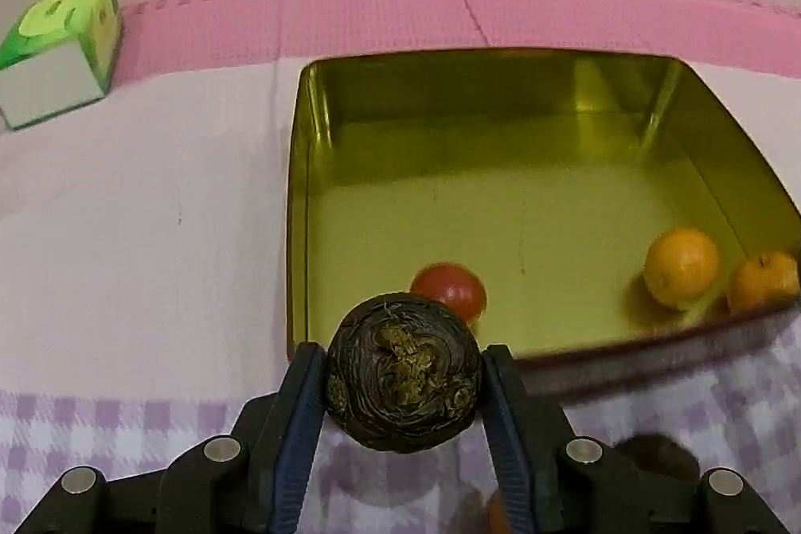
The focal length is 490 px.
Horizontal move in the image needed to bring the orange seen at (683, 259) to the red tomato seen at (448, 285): left.
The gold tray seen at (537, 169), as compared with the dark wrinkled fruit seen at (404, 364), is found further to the right in the image.
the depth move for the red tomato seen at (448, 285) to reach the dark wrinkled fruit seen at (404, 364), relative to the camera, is closer
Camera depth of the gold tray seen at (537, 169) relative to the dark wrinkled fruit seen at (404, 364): farther.
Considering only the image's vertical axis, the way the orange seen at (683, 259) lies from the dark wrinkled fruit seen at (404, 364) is up.
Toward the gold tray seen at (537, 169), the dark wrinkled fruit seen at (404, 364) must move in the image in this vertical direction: up.
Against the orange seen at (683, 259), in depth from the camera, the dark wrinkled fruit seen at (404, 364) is closer.
